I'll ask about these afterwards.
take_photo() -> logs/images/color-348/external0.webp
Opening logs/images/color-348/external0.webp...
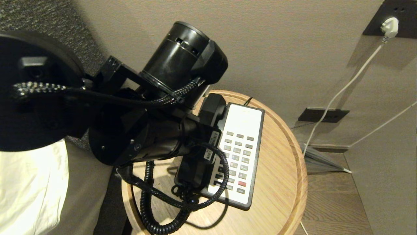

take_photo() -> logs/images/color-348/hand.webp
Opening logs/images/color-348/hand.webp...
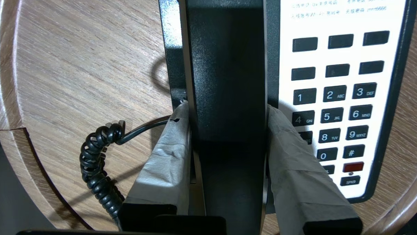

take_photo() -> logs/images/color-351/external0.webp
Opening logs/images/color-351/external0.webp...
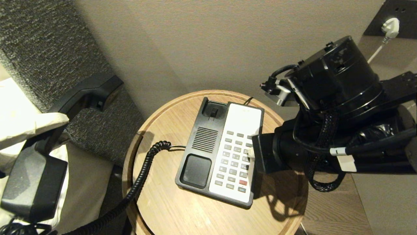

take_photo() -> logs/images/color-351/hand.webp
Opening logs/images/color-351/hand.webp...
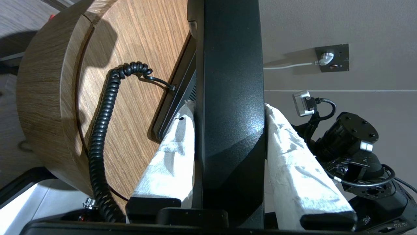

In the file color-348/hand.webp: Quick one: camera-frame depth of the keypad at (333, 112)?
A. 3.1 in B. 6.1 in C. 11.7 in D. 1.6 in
B.
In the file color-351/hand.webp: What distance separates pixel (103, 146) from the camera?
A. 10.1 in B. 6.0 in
A.
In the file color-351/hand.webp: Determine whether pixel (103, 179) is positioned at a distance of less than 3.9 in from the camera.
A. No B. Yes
A.
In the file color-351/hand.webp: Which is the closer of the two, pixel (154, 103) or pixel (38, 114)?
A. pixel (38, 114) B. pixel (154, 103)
A.
